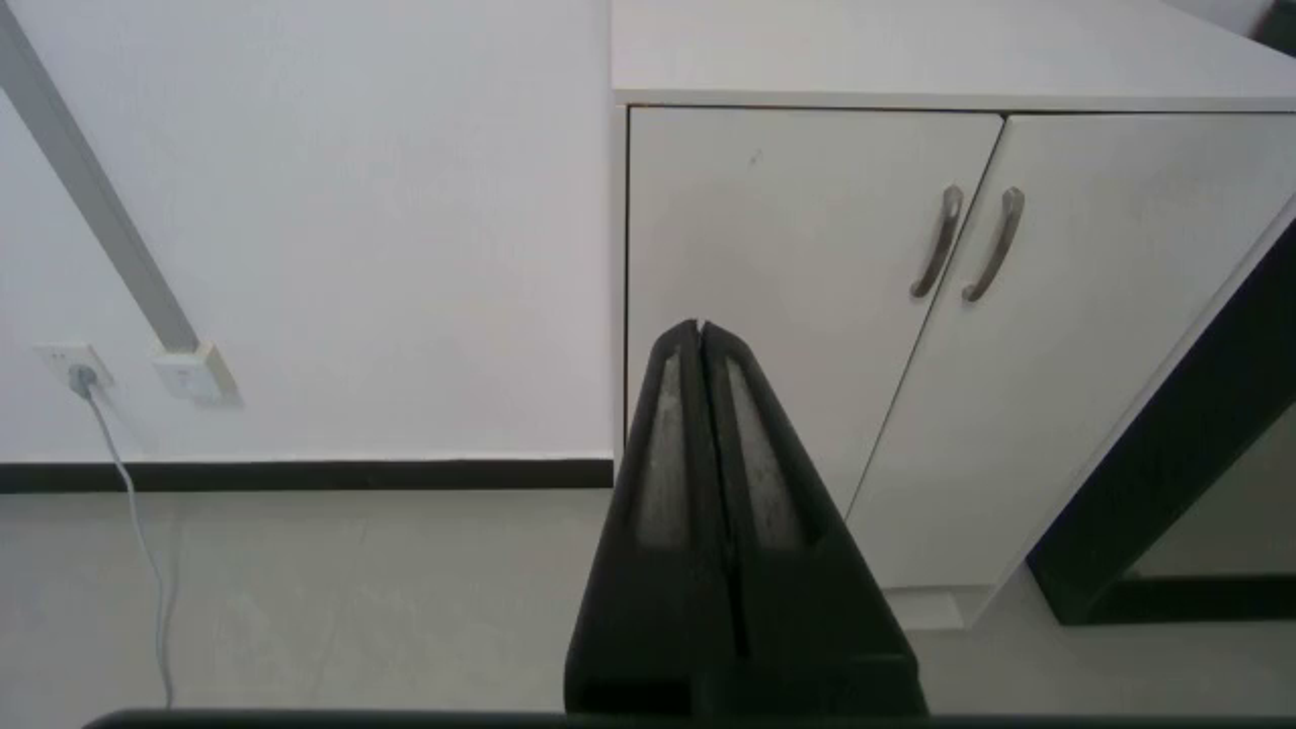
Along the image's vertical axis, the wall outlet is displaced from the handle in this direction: down.
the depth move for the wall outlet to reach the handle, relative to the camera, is closer
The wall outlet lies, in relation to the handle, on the left side of it in the image.
